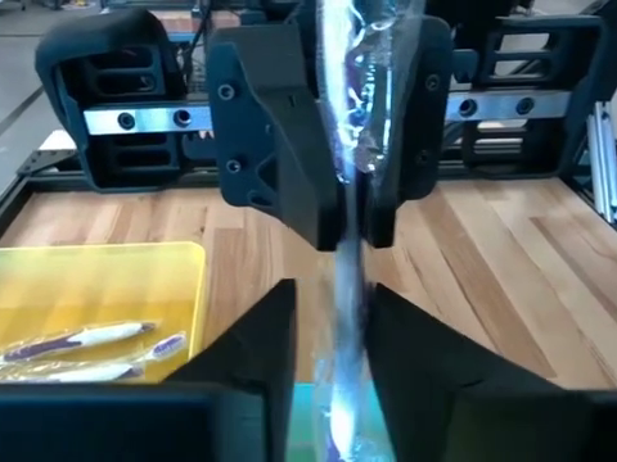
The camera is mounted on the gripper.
is the surface at (481, 288) nearer to camera compared to the surface at (321, 247)
Format: JSON
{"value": false}
Of the surface at (525, 277) and the surface at (10, 68), which sits deeper in the scene? Format: JSON
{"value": "surface at (10, 68)"}
need distance the surface at (321, 247) to the surface at (525, 277)
(in millimeters) Format: JSON
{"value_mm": 424}
How far into the scene is the surface at (342, 77), counting from the camera in millimeters? Format: JSON
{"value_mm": 91}
Compute the depth of the surface at (266, 168) in camera coordinates. (in millimeters) Format: JSON
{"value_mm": 147}
What's the 3D distance the surface at (266, 168) to the surface at (143, 23) in millimeters? Format: JSON
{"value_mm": 66}
Camera distance of the surface at (143, 23) in millimeters? Format: JSON
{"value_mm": 143}
